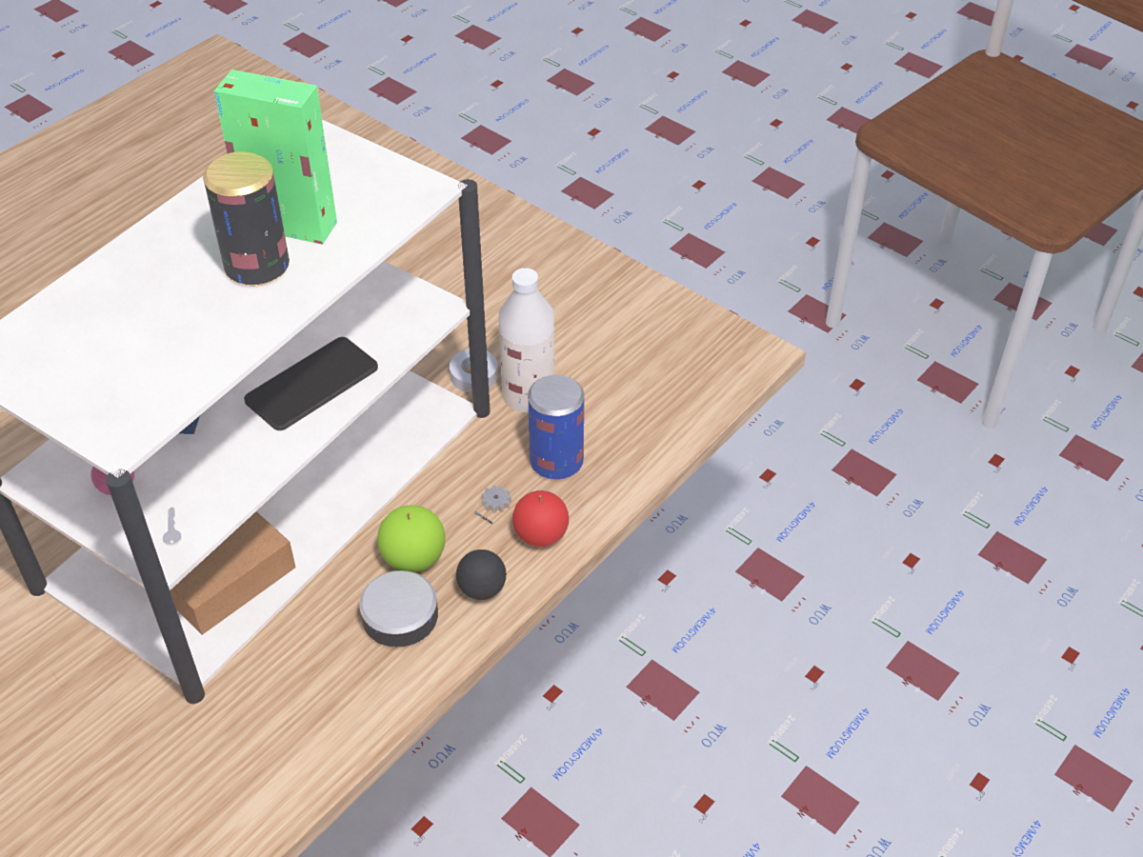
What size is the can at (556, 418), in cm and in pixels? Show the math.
Real span ≈ 13.1 cm
Opposite edges: (556, 375), (556, 479)
Span in pixels = 479 - 375 = 104 px
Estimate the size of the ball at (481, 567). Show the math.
Real span ≈ 5.5 cm
Opposite edges: (481, 549), (481, 599)
Span in pixels = 599 - 549 = 50 px
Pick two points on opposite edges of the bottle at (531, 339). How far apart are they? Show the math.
Real span ≈ 6.4 cm
Opposite edges: (500, 341), (553, 339)
Span in pixels = sqrt((553 - 500)^2 + (341 - 339)^2) = 53 px
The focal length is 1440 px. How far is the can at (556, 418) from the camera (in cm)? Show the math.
Depth = focal length * real span / span in pixels = 1440 * 13.1 / 104 = 181.4 cm
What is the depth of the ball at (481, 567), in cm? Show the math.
Depth = focal length * real span / span in pixels = 1440 * 5.5 / 50 = 158.4 cm
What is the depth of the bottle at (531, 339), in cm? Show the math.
Depth = focal length * real span / span in pixels = 1440 * 6.4 / 53 = 173.9 cm
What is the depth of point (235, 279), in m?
1.442
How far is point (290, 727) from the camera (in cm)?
151.7
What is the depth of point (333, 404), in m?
1.581
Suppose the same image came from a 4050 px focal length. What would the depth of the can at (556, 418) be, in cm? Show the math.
Depth = focal length * real span / span in pixels = 4050 * 13.1 / 104 = 510.1 cm
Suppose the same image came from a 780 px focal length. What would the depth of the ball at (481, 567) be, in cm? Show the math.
Depth = focal length * real span / span in pixels = 780 * 5.5 / 50 = 85.8 cm
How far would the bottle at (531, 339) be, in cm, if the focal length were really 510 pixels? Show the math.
Depth = focal length * real span / span in pixels = 510 * 6.4 / 53 = 61.6 cm
